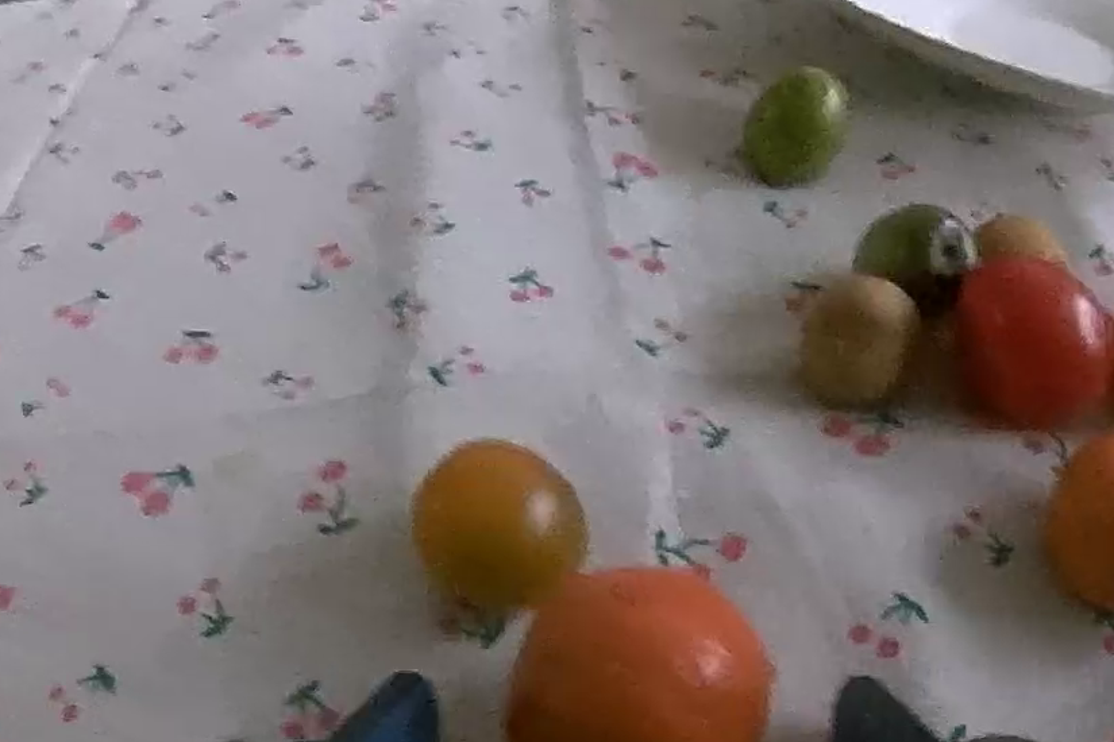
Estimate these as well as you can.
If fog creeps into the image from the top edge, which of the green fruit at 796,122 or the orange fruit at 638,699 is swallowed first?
the green fruit

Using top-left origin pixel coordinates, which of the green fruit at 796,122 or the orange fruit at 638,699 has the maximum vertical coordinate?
the orange fruit

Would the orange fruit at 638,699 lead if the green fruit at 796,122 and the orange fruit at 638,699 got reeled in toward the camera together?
yes

